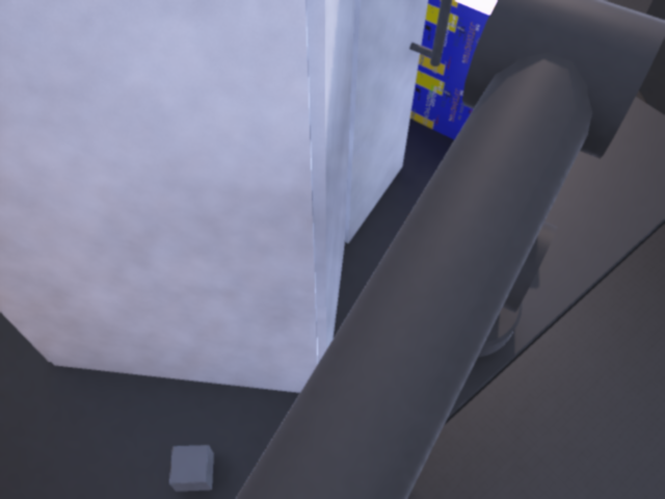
From the look of it, the block seen at <191, 468> is 0.621 m from the camera.
Between the point at <414, 428> and the point at <73, 356>, the nearer to the camera turns out to be the point at <414, 428>.
Of the point at <525, 164> and the point at <36, 342>, the one nearer the lens is the point at <525, 164>.
The camera is separated from the point at <260, 379> by 0.682 m.
Measured from the camera, the closer of the point at <190, 372> and the point at <464, 198> is the point at <464, 198>.
